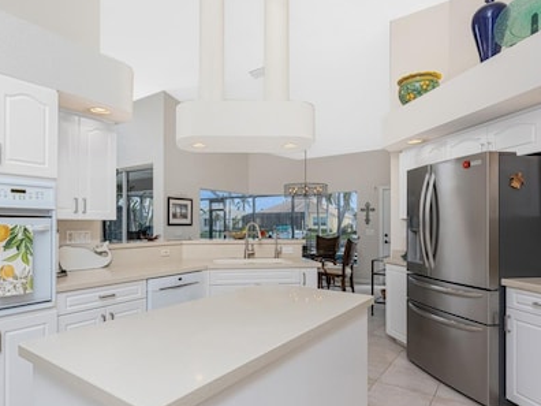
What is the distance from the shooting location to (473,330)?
2.68 m

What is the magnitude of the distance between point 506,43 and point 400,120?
1036 mm

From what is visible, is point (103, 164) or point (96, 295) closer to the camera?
point (96, 295)

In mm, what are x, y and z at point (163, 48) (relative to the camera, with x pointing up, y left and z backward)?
(2108, 1503, -5159)

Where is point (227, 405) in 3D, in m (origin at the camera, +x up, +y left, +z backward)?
(-0.55, 0.12, -0.97)

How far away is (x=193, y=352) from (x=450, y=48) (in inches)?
159

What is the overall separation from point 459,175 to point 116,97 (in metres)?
2.54

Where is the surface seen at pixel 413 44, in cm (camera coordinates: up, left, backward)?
(165, -147, -421)

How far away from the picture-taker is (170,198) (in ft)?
23.3

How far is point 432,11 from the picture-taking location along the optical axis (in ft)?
13.4

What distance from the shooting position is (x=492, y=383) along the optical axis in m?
2.58

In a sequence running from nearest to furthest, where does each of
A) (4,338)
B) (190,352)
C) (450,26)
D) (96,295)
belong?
(190,352)
(4,338)
(96,295)
(450,26)

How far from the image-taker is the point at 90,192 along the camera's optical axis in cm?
273

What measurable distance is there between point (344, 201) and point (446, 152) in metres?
5.48

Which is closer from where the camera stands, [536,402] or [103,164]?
[536,402]

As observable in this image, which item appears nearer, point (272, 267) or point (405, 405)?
point (405, 405)

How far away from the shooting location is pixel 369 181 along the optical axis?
28.5ft

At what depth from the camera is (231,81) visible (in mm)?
6042

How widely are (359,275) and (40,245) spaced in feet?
24.2

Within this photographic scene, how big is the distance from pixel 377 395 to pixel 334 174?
6.77 m

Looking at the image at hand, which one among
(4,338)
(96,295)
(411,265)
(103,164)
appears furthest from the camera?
(411,265)

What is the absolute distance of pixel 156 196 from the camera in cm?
700

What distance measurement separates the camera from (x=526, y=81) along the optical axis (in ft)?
8.29
